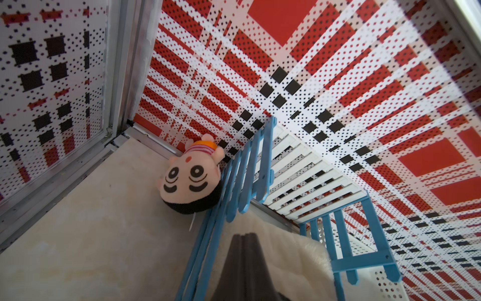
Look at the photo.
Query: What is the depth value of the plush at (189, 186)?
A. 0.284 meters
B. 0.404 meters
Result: A
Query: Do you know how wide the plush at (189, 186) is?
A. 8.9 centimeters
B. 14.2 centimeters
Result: B
